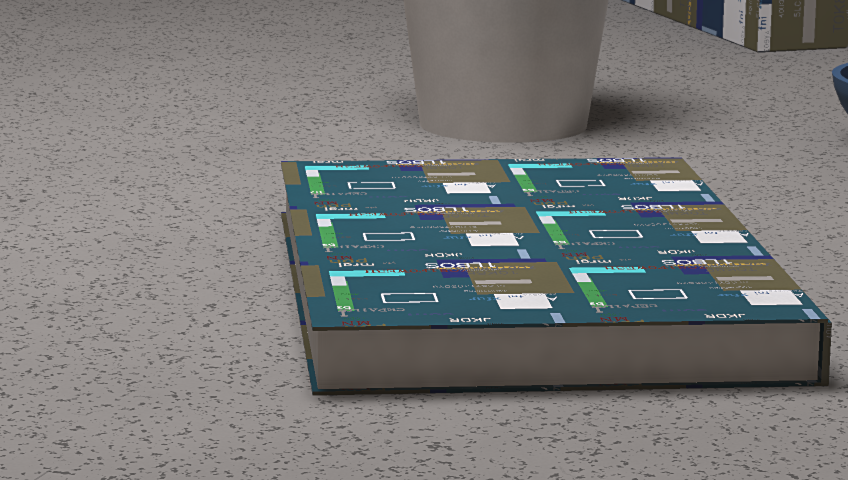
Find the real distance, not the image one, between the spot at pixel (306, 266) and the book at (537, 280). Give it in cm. 6.3 centimeters
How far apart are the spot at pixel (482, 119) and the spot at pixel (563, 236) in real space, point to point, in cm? 21.2 centimeters
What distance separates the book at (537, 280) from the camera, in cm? 67.0 centimeters
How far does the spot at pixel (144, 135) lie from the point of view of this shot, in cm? 93.2 centimeters
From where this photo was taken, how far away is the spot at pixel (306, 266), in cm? 68.2 centimeters
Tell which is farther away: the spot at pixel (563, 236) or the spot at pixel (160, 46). the spot at pixel (160, 46)
